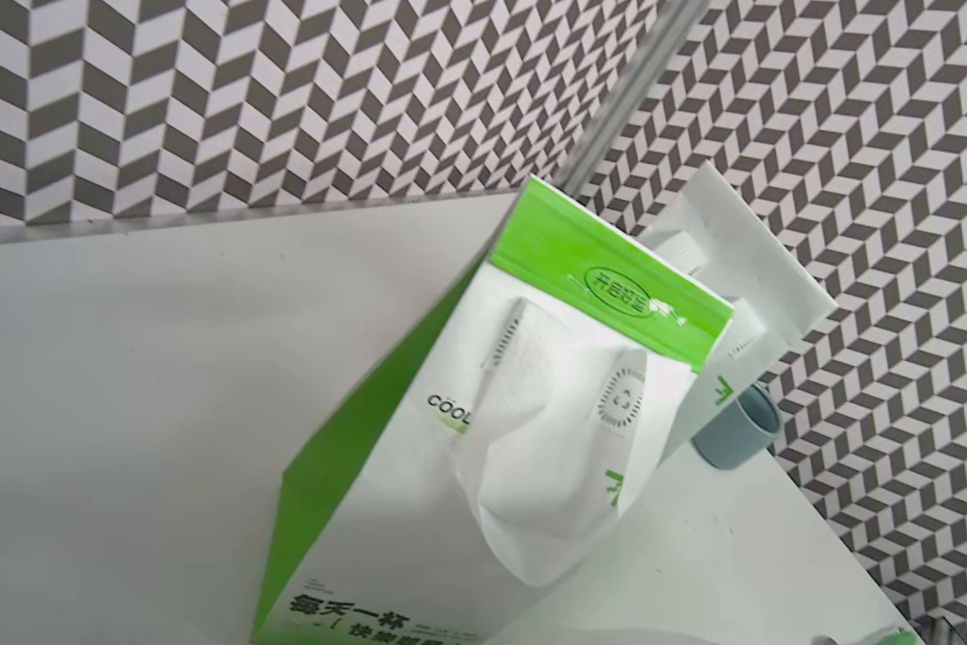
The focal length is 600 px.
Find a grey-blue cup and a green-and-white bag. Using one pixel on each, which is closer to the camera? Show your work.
Grey-blue cup: pixel (740, 433), depth ≈ 60.8 cm
Green-and-white bag: pixel (475, 466), depth ≈ 24.5 cm
Comparison: 24.5 < 60.8
Closer to the camera: green-and-white bag
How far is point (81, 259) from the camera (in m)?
0.388
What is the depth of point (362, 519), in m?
0.261
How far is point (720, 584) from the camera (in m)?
0.550
